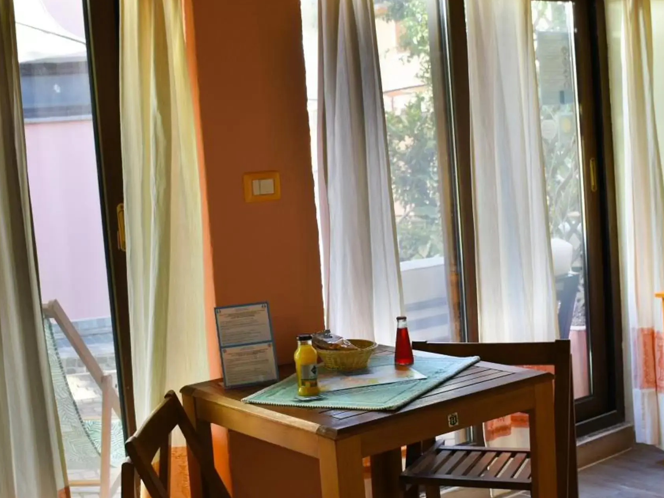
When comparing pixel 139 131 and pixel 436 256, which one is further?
pixel 436 256

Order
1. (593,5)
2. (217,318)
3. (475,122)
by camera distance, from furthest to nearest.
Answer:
(593,5) > (475,122) > (217,318)

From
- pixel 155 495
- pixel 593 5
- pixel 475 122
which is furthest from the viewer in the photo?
pixel 593 5

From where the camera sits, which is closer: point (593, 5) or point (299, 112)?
point (299, 112)

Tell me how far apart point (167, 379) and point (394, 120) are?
1.32 metres

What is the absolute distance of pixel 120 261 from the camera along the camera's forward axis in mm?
3059

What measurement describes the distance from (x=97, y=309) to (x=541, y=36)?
218cm

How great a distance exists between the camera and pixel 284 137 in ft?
10.0

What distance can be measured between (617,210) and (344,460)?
2426mm

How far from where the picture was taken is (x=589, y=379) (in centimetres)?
431

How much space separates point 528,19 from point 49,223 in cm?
188

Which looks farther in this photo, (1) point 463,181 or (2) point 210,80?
(1) point 463,181

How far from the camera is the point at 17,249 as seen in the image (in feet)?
8.60

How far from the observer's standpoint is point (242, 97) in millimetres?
2970

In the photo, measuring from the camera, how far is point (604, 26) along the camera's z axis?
419 cm

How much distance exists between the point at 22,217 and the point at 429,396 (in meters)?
1.16

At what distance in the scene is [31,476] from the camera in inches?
104

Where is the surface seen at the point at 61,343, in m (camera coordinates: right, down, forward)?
(-0.81, 0.28, 2.99)

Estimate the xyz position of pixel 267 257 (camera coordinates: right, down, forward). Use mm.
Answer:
(-197, 26, 3034)

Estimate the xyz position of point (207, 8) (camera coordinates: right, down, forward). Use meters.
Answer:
(-0.36, -0.70, 2.91)

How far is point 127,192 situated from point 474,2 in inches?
58.2

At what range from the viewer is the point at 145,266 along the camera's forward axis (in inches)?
112

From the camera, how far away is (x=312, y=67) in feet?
11.0
